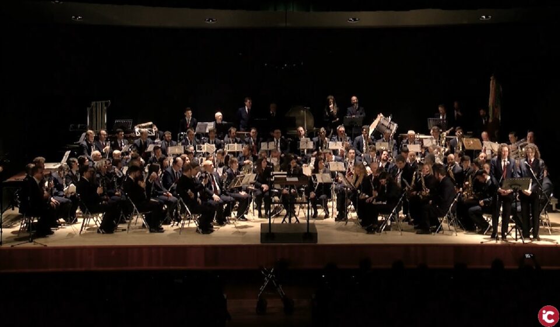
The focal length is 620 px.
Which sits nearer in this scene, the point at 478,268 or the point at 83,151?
the point at 478,268

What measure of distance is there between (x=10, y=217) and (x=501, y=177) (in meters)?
9.83

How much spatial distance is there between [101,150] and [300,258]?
21.6 feet

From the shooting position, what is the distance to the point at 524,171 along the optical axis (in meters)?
11.5

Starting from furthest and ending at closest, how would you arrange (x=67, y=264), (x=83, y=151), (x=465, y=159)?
(x=83, y=151)
(x=465, y=159)
(x=67, y=264)

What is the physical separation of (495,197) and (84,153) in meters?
9.19

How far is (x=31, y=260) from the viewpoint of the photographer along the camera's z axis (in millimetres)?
10031

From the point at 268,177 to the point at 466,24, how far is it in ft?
25.6

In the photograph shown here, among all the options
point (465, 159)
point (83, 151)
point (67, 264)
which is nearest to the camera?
point (67, 264)

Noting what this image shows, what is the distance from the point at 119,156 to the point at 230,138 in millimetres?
3420

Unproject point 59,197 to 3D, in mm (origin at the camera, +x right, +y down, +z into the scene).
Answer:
(-4216, 652, 11797)

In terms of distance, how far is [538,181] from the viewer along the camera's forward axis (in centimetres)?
1129

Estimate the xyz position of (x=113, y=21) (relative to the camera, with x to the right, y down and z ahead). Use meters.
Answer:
(-4.36, -3.72, 16.19)

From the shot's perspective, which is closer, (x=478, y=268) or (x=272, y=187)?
(x=478, y=268)

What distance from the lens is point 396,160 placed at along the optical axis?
1208 cm

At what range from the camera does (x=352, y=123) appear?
52.1ft

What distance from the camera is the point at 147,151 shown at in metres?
14.3

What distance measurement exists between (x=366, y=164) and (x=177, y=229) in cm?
470

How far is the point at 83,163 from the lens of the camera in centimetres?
1188

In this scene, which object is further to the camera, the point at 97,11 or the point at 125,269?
the point at 97,11

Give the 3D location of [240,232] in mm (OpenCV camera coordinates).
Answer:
(-737, 1264, 11391)

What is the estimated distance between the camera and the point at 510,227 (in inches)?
469

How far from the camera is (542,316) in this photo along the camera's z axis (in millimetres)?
6477
